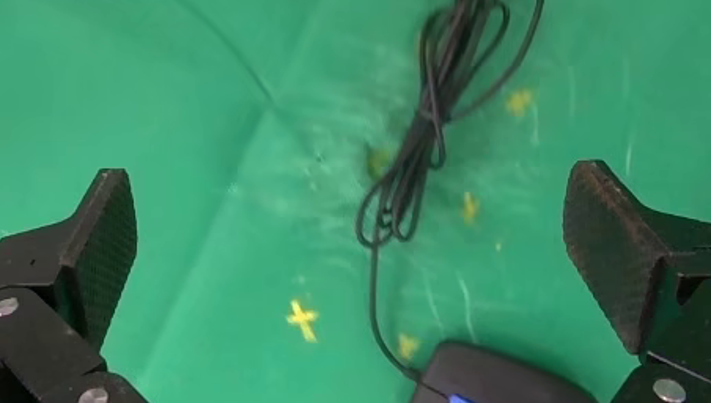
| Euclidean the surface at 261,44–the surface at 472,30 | 4 inches |
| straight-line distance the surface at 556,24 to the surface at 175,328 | 9 inches |
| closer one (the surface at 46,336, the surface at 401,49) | The surface at 46,336 |
